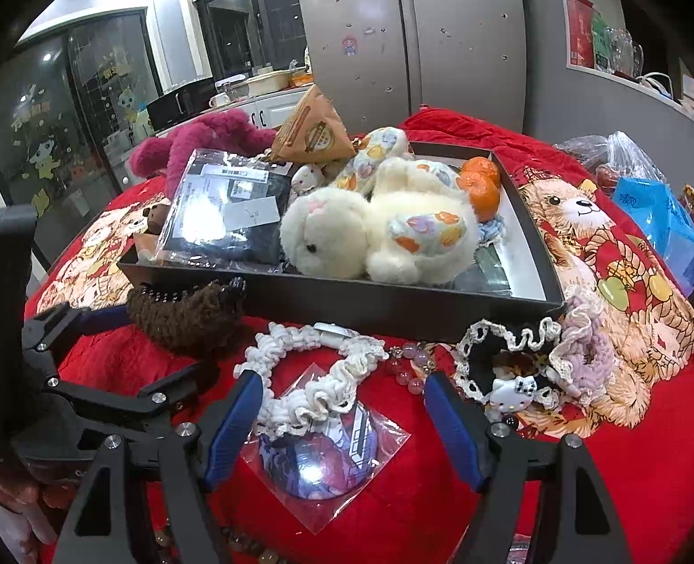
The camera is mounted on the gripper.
| nearer item, pixel x=129, y=369 vs pixel x=396, y=72 | pixel x=129, y=369 |
| range to pixel x=535, y=188 | 22 centimeters |
| pixel x=474, y=178 compared to pixel x=533, y=188, nearer | pixel x=474, y=178 |
| distance from camera to pixel x=503, y=127 | 90 centimeters |
| lens-to-pixel x=293, y=444 distance | 10 centimeters |
